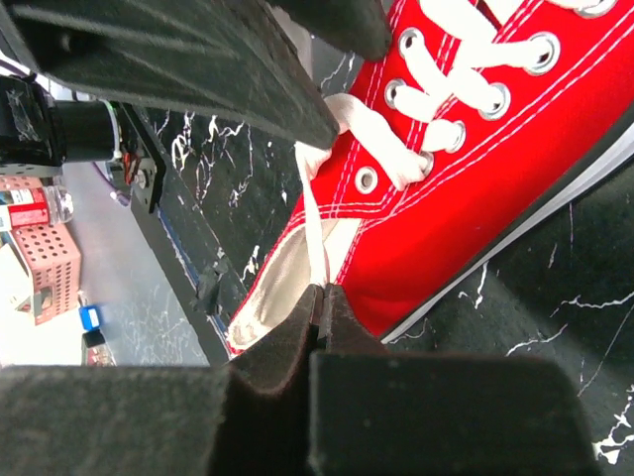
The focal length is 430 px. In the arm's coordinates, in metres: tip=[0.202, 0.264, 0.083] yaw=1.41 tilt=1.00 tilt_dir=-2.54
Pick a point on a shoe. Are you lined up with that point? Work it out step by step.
Shoe: pixel (519, 93)
Where the gripper would land if lowered vertically: (356, 283)
Error right in the picture ≈ 0.054 m
Error up in the picture ≈ 0.063 m
Picture right, in the arm's axes = (cos(yaw), sin(yaw)) = (cos(1.41), sin(1.41)) = (0.160, 0.987)
Picture up, in the arm's axes = (-sin(yaw), cos(yaw)) = (-0.987, 0.160)
Move = error right · picture right + error up · picture up = 0.054 · (0.160, 0.987) + 0.063 · (-0.987, 0.160) = (-0.054, 0.063) m
Target = tip + move = (0.202, 0.264) + (-0.054, 0.063) = (0.148, 0.327) m
Length of the move = √((-0.054)² + 0.063²) = 0.083 m
Lined up (within 0.02 m)? 0.083 ≥ 0.02, so no
